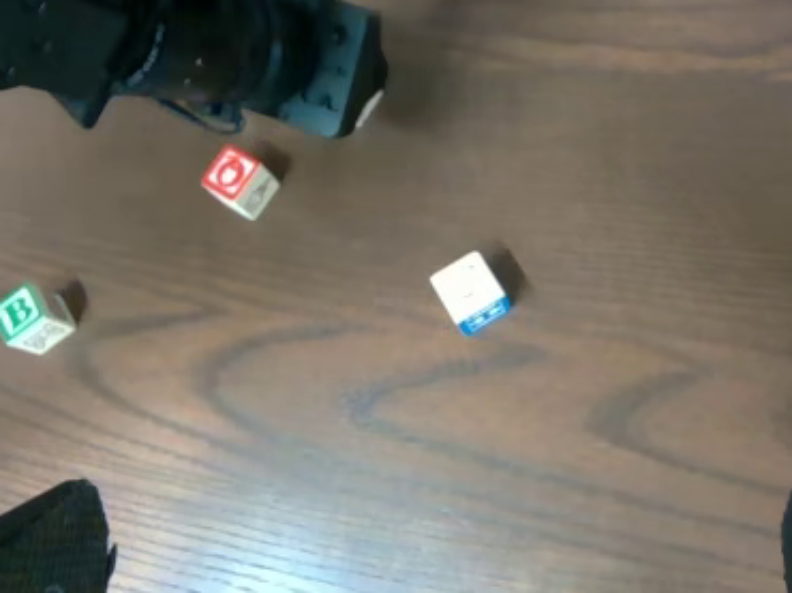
**Distance of the cube near (238, 183) from the gripper fingertips?
[A] 75 cm
[B] 36 cm
[C] 52 cm**
B

